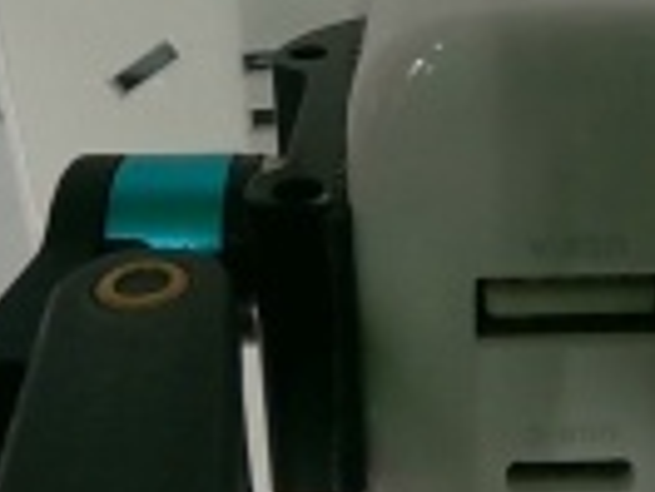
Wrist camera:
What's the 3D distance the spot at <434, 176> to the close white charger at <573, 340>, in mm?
16

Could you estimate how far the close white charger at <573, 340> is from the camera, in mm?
78

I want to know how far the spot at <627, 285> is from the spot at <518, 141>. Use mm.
14

